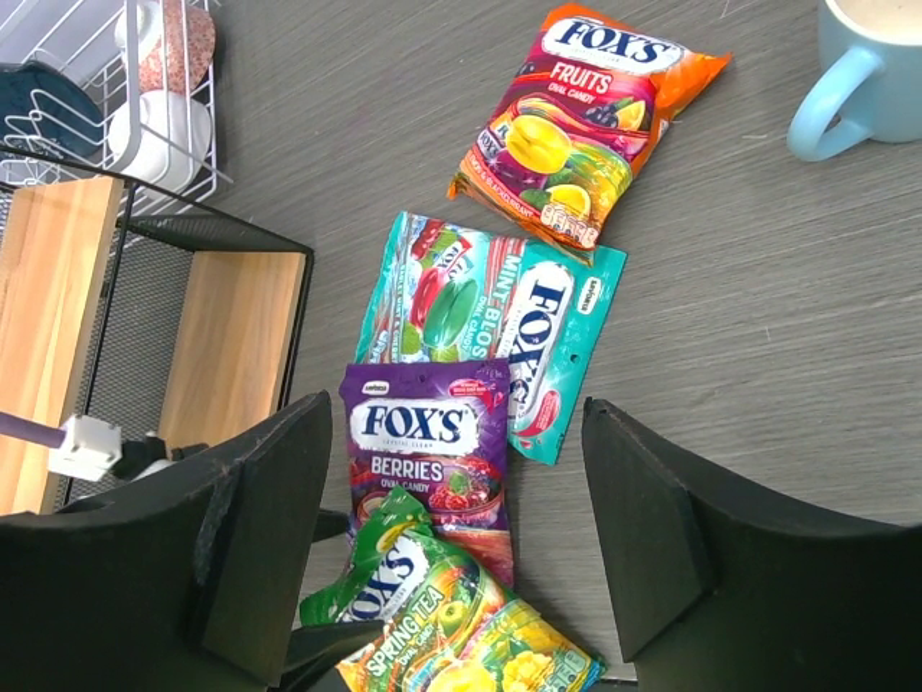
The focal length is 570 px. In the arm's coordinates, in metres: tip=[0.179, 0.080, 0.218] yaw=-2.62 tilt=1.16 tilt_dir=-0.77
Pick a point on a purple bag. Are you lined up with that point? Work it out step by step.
Purple bag: pixel (424, 421)
Going straight down, the gripper lands at: (648, 440)
Gap right in the picture ≈ -0.123 m
Gap up in the picture ≈ 0.012 m
Picture right, in the arm's axes = (cos(yaw), sin(yaw)) = (cos(-2.62), sin(-2.62)) = (-0.867, -0.498)
Picture up, in the arm's axes = (-sin(yaw), cos(yaw)) = (0.498, -0.867)
Move = gap right * picture right + gap up * picture up = -0.123 * (-0.867, -0.498) + 0.012 * (0.498, -0.867) = (0.113, 0.051) m
Goal = tip + move = (0.179, 0.080) + (0.113, 0.051) = (0.292, 0.131) m
Length of the move = sqrt(0.113^2 + 0.051^2) = 0.124 m
Lined up (within 0.02 m)? 0.124 >= 0.02, so no
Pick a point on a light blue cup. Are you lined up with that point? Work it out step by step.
Light blue cup: pixel (869, 87)
Going straight down, the gripper lands at: (648, 440)
Gap right in the picture ≈ 0.116 m
Gap up in the picture ≈ 0.139 m
Picture right, in the arm's axes = (cos(yaw), sin(yaw)) = (cos(-2.62), sin(-2.62)) = (-0.867, -0.498)
Picture up, in the arm's axes = (-sin(yaw), cos(yaw)) = (0.498, -0.867)
Move = gap right * picture right + gap up * picture up = 0.116 * (-0.867, -0.498) + 0.139 * (0.498, -0.867) = (-0.031, -0.178) m
Goal = tip + move = (0.179, 0.080) + (-0.031, -0.178) = (0.148, -0.098) m
Length of the move = sqrt((-0.031)^2 + (-0.178)^2) = 0.181 m
Lined up (within 0.02 m)? 0.181 >= 0.02, so no
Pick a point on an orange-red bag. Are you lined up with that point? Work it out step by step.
Orange-red bag: pixel (578, 123)
Going straight down, the gripper lands at: (648, 440)
Gap right in the picture ≈ -0.019 m
Gap up in the picture ≈ 0.183 m
Picture right, in the arm's axes = (cos(yaw), sin(yaw)) = (cos(-2.62), sin(-2.62)) = (-0.867, -0.498)
Picture up, in the arm's axes = (-sin(yaw), cos(yaw)) = (0.498, -0.867)
Move = gap right * picture right + gap up * picture up = -0.019 * (-0.867, -0.498) + 0.183 * (0.498, -0.867) = (0.108, -0.149) m
Goal = tip + move = (0.179, 0.080) + (0.108, -0.149) = (0.287, -0.069) m
Length of the move = sqrt(0.108^2 + (-0.149)^2) = 0.184 m
Lined up (within 0.02 m)? 0.184 >= 0.02, so no
